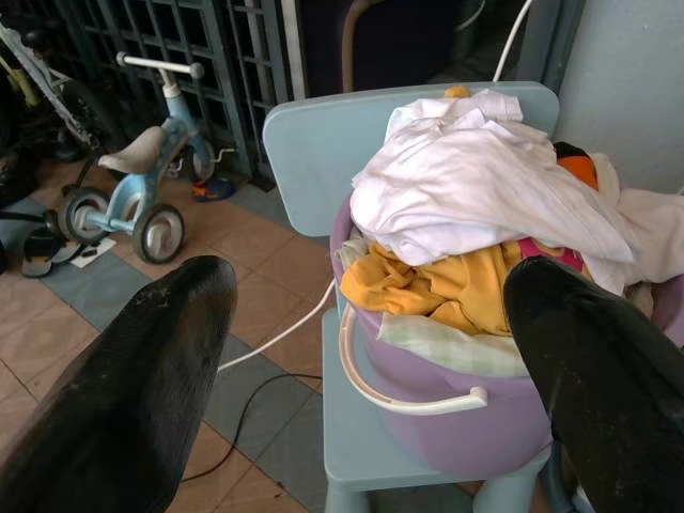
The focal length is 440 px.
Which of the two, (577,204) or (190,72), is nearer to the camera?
(577,204)

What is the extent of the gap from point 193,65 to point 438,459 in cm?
116.2

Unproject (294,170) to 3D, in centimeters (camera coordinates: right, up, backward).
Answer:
(-6.6, 11.0, -56.0)

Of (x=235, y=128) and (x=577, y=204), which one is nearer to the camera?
(x=577, y=204)

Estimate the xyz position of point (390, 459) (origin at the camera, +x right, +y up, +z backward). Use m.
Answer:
(0.058, -0.263, -0.562)

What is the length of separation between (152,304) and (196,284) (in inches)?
0.39

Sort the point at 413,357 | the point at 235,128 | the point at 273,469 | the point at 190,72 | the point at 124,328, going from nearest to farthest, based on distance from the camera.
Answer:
the point at 124,328, the point at 413,357, the point at 273,469, the point at 190,72, the point at 235,128

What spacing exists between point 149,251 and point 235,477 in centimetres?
63.7

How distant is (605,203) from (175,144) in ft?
4.24

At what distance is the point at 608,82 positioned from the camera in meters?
0.81

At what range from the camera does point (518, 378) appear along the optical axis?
29.3cm

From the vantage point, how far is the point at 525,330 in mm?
90

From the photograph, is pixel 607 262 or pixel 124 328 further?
pixel 607 262

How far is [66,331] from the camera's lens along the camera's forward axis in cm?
110.7

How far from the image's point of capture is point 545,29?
2.533 feet

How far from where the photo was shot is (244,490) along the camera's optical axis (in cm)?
84.8

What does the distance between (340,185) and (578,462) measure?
51.8 cm

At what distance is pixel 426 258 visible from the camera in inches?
13.02

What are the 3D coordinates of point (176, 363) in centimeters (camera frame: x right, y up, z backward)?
(-2.7, -1.7, -6.9)

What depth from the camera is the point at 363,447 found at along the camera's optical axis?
576 mm

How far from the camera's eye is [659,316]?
1.162 ft

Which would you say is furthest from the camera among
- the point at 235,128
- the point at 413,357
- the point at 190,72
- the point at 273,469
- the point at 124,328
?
the point at 235,128

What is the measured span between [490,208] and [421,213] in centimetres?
4.9
